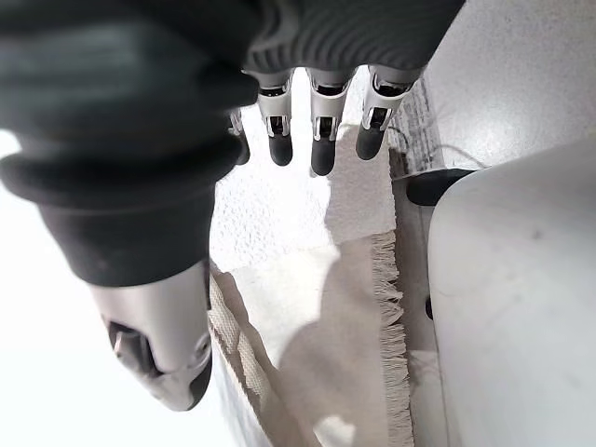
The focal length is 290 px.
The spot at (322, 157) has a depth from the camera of 7.5 in.
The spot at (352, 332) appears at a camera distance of 16.3 in.
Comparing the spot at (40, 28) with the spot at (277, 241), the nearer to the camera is the spot at (40, 28).
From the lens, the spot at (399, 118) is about 23.6 in away.
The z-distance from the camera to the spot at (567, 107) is 19.2 in.
